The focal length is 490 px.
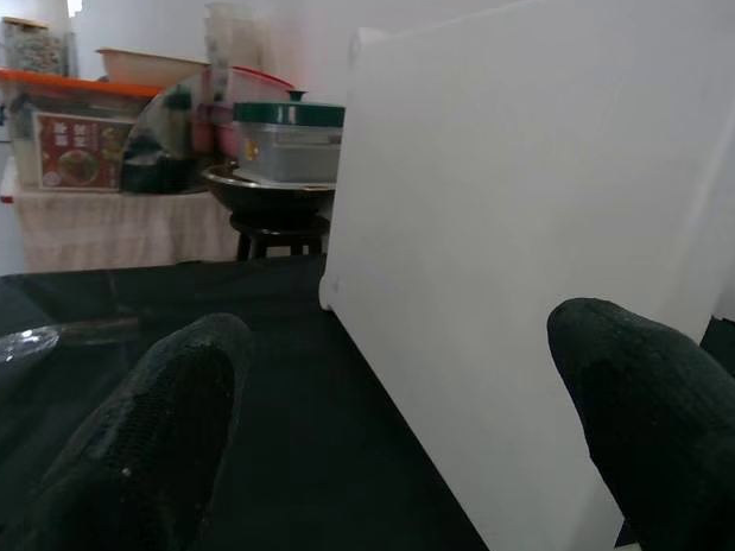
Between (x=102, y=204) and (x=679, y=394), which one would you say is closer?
(x=679, y=394)

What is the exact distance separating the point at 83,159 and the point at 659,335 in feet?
4.331

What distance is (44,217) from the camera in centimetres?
111.1

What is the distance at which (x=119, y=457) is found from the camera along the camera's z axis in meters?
0.060

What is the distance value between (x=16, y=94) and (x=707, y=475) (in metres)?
1.340

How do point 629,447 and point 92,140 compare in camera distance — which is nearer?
point 629,447

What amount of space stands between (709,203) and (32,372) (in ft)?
1.943

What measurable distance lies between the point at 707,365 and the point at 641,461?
0.017 metres

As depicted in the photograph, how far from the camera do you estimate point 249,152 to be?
3.801 feet

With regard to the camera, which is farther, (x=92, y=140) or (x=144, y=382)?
(x=92, y=140)

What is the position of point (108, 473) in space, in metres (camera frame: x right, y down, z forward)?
(-0.031, 0.024, 0.058)

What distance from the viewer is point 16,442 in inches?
16.22

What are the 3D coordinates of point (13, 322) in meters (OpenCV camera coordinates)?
(-0.436, 0.058, 0.595)

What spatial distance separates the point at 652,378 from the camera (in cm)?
7.0

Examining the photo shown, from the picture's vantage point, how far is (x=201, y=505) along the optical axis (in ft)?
0.239

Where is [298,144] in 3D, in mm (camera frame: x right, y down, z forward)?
(-154, -298, 1093)

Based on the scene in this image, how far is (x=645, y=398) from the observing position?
70 mm

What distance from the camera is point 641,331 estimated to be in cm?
7.8

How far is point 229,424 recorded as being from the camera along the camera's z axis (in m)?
0.085

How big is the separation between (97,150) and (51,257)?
0.277m

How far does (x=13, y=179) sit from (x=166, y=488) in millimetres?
1387
